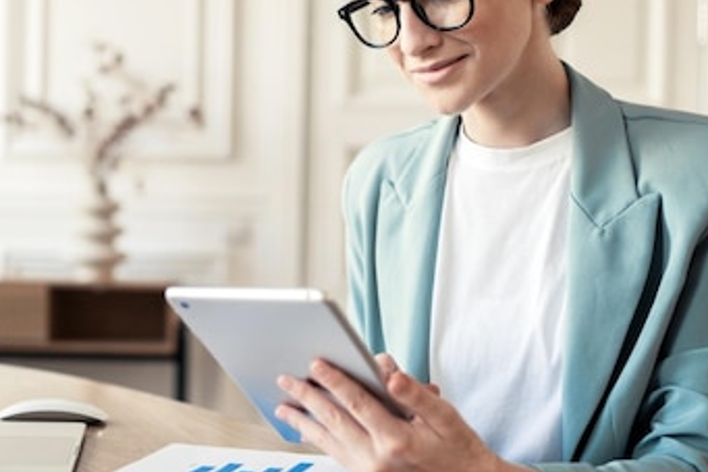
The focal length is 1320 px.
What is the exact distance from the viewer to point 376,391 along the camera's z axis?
1050mm

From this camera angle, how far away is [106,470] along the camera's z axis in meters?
1.23

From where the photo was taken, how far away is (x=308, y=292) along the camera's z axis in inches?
38.4

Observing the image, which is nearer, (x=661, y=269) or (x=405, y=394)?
(x=405, y=394)

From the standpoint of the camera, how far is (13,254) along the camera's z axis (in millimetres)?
3827

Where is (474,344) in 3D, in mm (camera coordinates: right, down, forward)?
(130, 117, 1442)

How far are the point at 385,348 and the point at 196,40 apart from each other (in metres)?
2.45

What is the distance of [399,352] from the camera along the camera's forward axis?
1484 mm

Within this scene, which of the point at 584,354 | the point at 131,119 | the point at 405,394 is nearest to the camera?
the point at 405,394

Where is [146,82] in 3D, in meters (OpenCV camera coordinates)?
(-0.61, -0.45, 3.85)

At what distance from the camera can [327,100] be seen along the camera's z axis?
390 centimetres

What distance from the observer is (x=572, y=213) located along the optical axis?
54.0 inches

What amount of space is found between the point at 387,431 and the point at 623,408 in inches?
13.3

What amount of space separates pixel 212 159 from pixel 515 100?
2475 mm

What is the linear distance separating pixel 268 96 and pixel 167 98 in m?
0.30

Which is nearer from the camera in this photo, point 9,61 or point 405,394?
point 405,394

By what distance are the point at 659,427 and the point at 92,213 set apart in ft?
8.26

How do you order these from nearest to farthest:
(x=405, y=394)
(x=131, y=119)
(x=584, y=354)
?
(x=405, y=394), (x=584, y=354), (x=131, y=119)

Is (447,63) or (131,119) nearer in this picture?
(447,63)

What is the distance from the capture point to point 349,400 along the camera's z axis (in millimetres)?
1051

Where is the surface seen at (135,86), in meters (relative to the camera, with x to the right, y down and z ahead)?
(-0.64, -0.44, 3.84)

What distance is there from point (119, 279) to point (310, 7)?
1.00m

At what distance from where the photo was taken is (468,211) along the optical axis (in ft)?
4.91
